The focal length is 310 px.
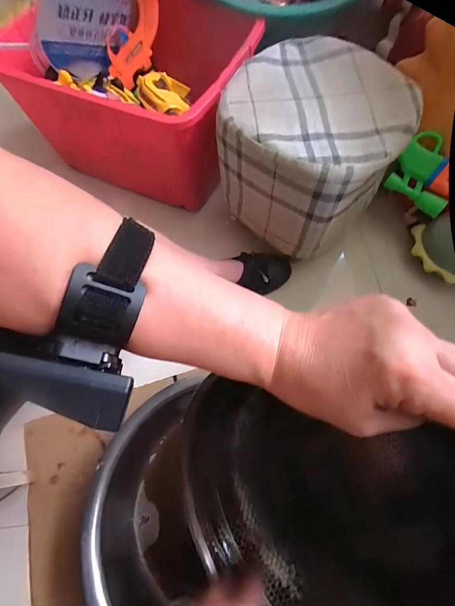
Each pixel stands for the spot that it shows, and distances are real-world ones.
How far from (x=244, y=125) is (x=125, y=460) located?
0.54 metres

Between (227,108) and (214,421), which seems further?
(227,108)

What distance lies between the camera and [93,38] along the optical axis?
0.62 m

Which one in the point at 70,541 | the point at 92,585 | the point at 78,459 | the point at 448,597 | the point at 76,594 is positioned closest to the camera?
the point at 448,597

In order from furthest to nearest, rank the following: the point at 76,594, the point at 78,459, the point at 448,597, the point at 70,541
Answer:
the point at 78,459 → the point at 70,541 → the point at 76,594 → the point at 448,597

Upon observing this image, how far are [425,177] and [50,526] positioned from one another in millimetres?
884

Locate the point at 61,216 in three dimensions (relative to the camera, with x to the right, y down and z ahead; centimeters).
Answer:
(-8.4, -4.4, 15.7)

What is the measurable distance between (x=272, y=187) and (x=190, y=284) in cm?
35.7

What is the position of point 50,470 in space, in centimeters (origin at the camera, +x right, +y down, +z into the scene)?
(-30.0, 28.4, 52.7)

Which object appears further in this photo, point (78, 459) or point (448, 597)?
point (78, 459)

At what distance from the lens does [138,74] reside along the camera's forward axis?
566 millimetres

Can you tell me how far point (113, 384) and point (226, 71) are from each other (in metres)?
0.55

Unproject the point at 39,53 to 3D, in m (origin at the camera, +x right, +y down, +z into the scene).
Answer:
(-0.373, -0.495, 0.616)

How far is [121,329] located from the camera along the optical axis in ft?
0.54

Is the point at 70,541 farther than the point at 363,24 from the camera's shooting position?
No

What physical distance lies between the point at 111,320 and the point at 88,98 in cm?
52.9

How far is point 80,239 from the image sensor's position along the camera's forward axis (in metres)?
0.16

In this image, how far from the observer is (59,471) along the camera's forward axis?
526 millimetres

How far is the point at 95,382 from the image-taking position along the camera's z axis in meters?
0.17

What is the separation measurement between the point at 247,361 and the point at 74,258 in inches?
4.24

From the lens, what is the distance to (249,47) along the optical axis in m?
0.56

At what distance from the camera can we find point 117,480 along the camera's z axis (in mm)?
501

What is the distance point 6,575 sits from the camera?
18.80 inches
